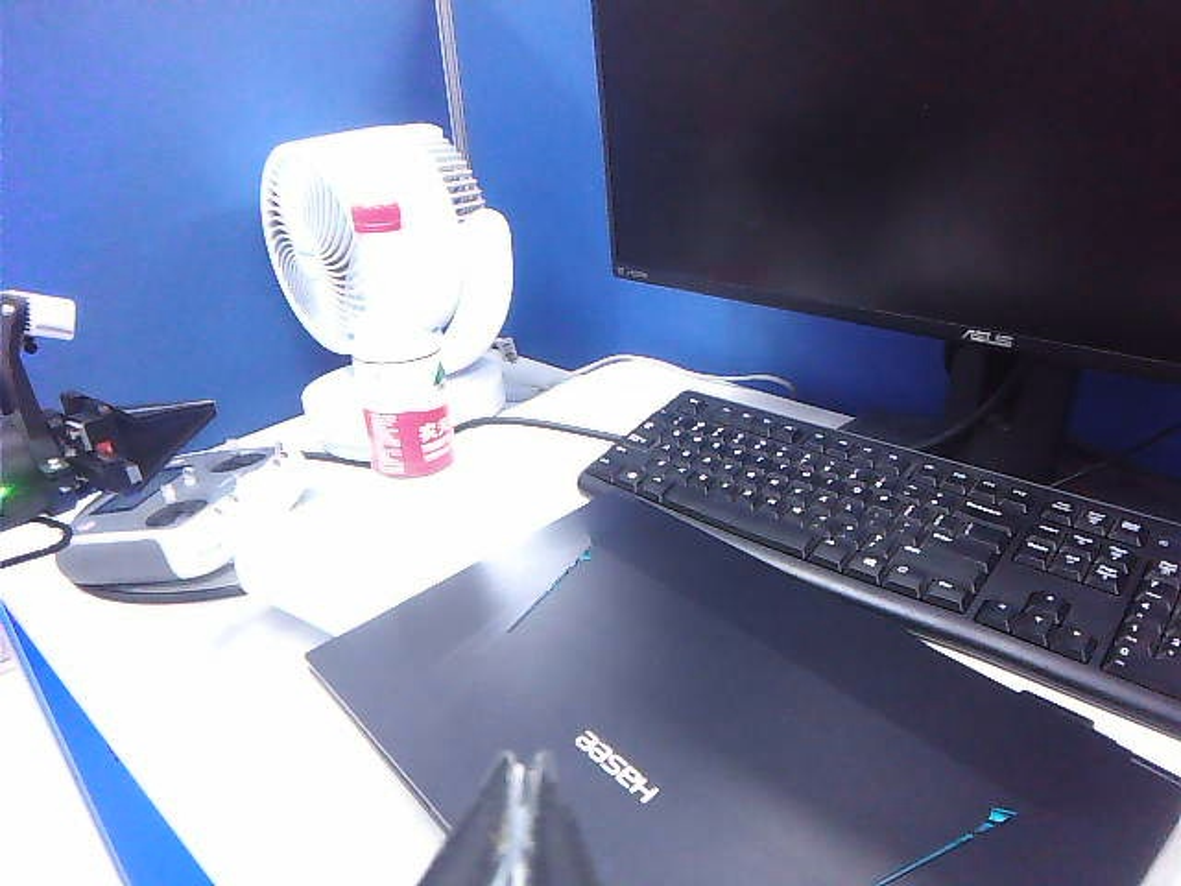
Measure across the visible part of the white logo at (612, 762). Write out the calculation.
Real size ~ 4.7 cm
Edges: (579, 735), (654, 798)
Size in pixels = sqrt((654 - 579)**2 + (798 - 735)**2) = 98 px
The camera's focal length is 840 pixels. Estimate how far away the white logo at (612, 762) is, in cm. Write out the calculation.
Depth = focal length * real size / size in pixels = 840 * 4.7 / 98 = 40.3 cm
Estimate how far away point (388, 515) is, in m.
0.610
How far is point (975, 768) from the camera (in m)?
0.366
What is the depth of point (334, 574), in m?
0.543
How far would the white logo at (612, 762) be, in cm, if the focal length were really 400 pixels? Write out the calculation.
Depth = focal length * real size / size in pixels = 400 * 4.7 / 98 = 19.2 cm
